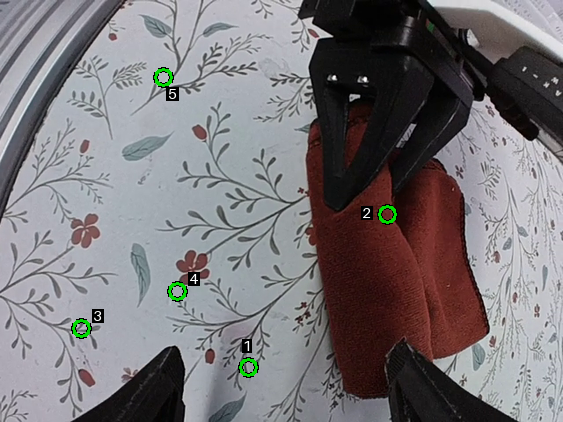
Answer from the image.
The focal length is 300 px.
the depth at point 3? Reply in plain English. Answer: The camera sees point 3 at a depth of 12.3 cm.
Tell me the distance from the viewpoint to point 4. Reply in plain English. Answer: The scene depth at point 4 is 14.4 cm.
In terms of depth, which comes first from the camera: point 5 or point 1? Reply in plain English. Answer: Between point 1 and point 5, the nearer to the camera turns out to be point 1.
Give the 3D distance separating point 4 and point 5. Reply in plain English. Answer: The distance separating point 4 and point 5 is roughly 13.0 cm.
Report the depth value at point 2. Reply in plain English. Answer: The depth of point 2 is 13.6 cm.
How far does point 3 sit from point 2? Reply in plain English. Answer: The straight-line distance between point 2 and point 3 is 16.6 cm.
